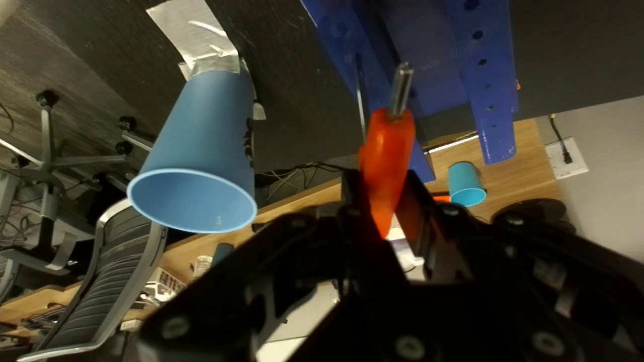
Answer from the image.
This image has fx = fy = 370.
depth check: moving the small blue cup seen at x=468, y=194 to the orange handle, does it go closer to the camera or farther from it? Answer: closer
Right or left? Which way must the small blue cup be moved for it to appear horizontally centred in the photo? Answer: left
